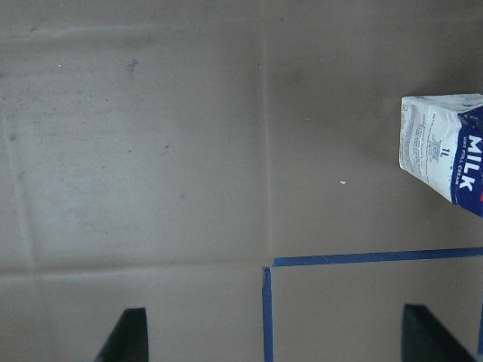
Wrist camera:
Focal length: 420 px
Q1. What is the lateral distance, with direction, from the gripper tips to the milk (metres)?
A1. 0.145 m to the right

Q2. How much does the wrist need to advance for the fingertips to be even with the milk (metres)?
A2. ~0.137 m

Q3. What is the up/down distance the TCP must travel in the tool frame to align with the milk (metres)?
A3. 0.042 m up

